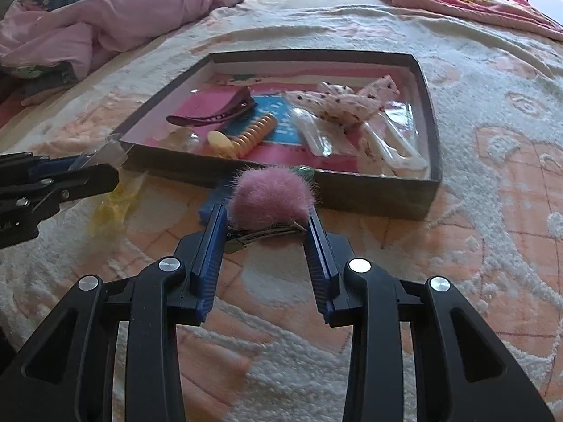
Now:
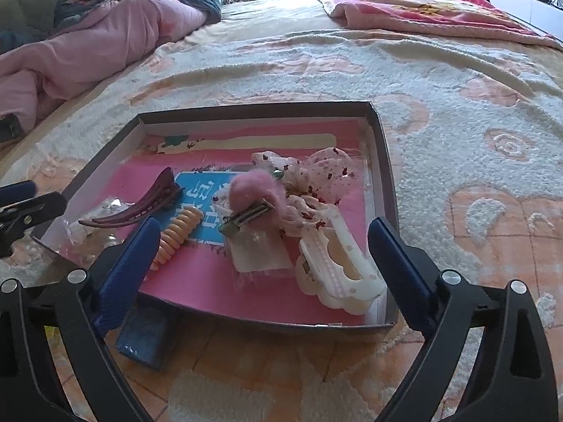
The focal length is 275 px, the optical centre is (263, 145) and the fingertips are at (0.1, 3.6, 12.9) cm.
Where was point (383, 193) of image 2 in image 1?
[424, 117]
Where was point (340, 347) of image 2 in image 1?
[393, 221]
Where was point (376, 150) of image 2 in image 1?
[417, 89]
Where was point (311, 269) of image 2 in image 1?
[372, 150]
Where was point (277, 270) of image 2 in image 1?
[343, 155]
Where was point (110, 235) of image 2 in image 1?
[192, 133]
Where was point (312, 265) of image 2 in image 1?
[373, 146]
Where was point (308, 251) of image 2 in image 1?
[368, 138]
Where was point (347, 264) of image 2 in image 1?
[399, 148]
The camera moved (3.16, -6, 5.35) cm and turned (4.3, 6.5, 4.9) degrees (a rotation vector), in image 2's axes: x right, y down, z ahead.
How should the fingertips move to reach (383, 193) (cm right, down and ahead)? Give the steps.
Match in image 1: (424, 117)
Lens distortion: too large to triangulate
Depth ~ 18.8 cm
Right of the camera ~ 9.0 cm
Down from the camera ~ 3.5 cm
Offset = (right, down, depth) - fingertips = (9.0, 3.5, 18.8) - (0.1, 3.6, 12.9) = (8.9, -0.1, 5.9) cm
Would closing now pinch that exact spot? no
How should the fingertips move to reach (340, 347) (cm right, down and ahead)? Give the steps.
Match in image 1: (393, 221)
Lens distortion: too large to triangulate
Depth ~ 12.3 cm
Right of the camera ~ 4.5 cm
Down from the camera ~ 11.8 cm
Offset = (right, down, depth) - fingertips = (4.5, 11.8, 12.3) - (0.1, 3.6, 12.9) = (4.4, 8.2, -0.6) cm
Would closing now pinch that exact spot? no
